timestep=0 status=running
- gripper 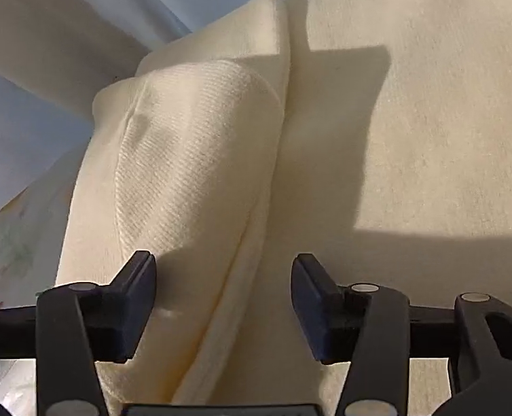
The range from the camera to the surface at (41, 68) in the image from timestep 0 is thirty-seven centimetres.
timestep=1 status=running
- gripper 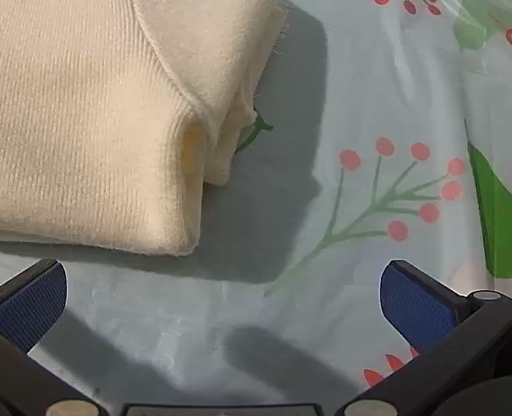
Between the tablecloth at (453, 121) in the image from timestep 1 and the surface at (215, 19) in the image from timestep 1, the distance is fifteen centimetres.
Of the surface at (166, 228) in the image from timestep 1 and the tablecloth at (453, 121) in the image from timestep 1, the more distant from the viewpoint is the tablecloth at (453, 121) in the image from timestep 1.
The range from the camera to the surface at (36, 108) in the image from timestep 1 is nineteen centimetres.
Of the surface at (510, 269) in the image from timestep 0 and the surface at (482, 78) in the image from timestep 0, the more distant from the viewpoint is the surface at (482, 78) in the image from timestep 0.
